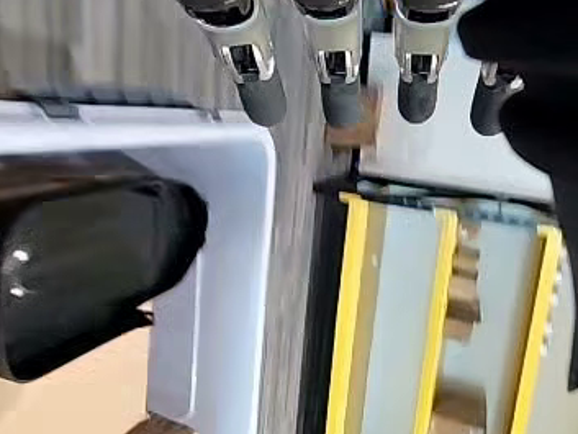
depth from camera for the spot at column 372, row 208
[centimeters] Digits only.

155.3

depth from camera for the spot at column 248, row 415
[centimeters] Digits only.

58.6

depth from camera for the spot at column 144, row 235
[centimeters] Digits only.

48.1

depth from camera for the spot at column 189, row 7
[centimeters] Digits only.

12.4

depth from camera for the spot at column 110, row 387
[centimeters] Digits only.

47.3

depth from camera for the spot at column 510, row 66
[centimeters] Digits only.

6.0

